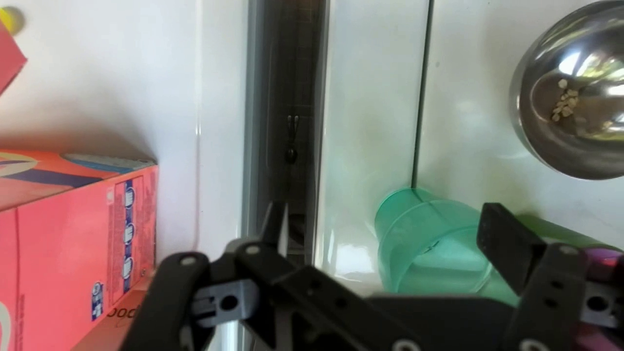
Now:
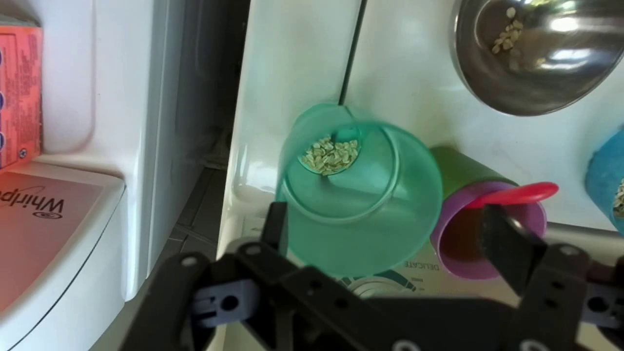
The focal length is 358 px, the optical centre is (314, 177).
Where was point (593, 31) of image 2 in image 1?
out of view
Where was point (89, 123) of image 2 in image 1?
[194, 236]
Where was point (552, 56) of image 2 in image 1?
[618, 119]
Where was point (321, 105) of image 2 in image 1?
[397, 191]
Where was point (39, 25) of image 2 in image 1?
[156, 163]
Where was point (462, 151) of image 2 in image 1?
[543, 217]
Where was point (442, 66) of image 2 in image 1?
[506, 140]
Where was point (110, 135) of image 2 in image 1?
[212, 245]
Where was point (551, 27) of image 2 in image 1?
[609, 93]
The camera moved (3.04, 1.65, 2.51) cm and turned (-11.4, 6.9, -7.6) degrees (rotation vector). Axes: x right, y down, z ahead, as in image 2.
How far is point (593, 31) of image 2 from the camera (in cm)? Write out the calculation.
Same point in image 1: out of view, so can't triangulate
Estimated depth ≈ 24.6 cm
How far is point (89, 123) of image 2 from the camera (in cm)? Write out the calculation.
Same point in image 1: (194, 236)
Lens distortion: small
Corrected for the turn = (194, 236) rotated by (11.4, -6.9, 7.6) degrees = (143, 146)
Disparity in x = 143 - 89 = 54 px
Pixels from centre = 143 - 314 = -171 px
Depth = (focal length · move right - pixels from centre · move ahead) / disparity = (358 · 3.04 - (-171) · 2.51) / 54 = (1088.32 - (-429.21)) / 54 = 1517.53 / 54 = 28.1 cm
